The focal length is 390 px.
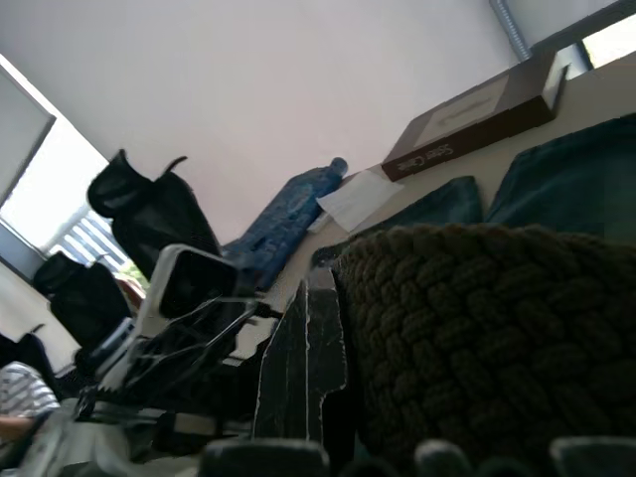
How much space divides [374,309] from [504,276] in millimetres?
22

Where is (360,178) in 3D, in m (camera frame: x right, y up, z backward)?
(0.085, 0.113, -0.775)

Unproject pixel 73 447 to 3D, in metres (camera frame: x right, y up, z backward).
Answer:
(-0.119, -0.103, -0.187)

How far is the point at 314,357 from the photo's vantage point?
2.65 inches

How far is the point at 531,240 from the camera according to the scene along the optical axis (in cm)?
6.5

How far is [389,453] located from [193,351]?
0.393 feet

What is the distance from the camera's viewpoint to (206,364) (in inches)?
6.47

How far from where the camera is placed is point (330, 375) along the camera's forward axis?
6.5 centimetres

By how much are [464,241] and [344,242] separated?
0.53 meters

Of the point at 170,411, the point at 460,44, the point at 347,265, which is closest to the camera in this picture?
the point at 347,265

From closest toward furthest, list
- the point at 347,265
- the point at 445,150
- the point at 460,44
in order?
the point at 347,265, the point at 445,150, the point at 460,44

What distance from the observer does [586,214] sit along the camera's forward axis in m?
0.31

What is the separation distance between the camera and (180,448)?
0.535 feet

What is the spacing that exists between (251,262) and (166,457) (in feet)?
1.81

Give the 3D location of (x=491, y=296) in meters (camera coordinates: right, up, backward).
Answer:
(0.029, -0.010, -0.064)

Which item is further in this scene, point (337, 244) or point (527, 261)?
point (337, 244)

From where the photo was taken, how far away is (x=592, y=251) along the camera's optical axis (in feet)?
0.21

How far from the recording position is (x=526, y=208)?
0.36 m

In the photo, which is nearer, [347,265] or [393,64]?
[347,265]

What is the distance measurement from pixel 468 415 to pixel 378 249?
32 mm

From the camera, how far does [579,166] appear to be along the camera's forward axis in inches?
14.05

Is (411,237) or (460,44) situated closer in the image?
(411,237)
